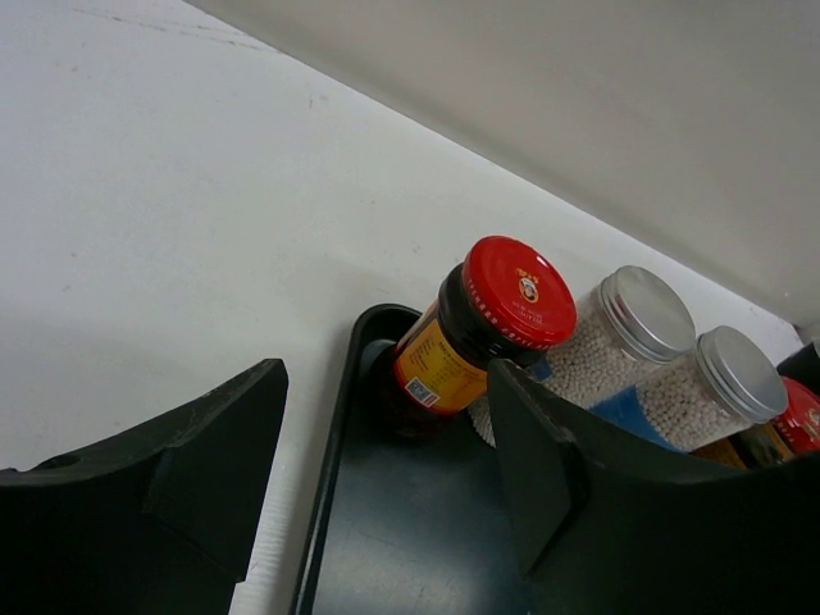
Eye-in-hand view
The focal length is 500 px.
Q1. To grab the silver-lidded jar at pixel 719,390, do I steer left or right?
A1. Hmm, right.

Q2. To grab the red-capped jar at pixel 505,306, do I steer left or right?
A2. Hmm, right.

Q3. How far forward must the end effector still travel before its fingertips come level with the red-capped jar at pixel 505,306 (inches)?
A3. The red-capped jar at pixel 505,306: 2.7 inches.

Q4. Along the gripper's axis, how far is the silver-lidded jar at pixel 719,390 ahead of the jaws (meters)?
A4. That'd be 0.061 meters.

